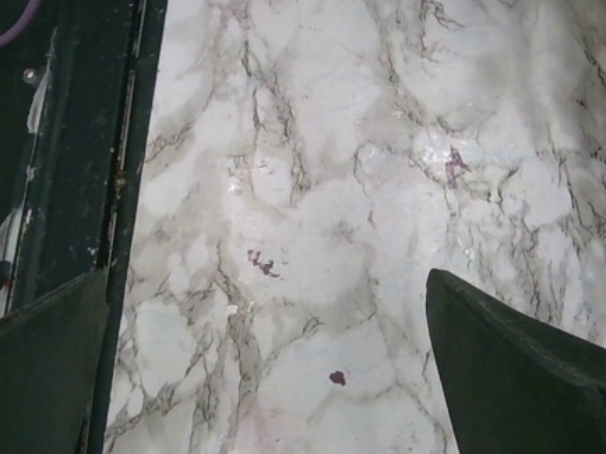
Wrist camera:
(1) Pixel (497, 435) vs pixel (338, 168): is the first one nearer the camera? Reply YES or NO.
Solution: YES
(2) I need the depth offset of pixel (284, 34) relative to pixel (401, 222), please. Use centimeters. Roughly is fine.
Solution: About 5 cm
(3) Looking at this photo, what's the depth of pixel (324, 252) (centimeters)? Roughly is fine.
Solution: About 34 cm
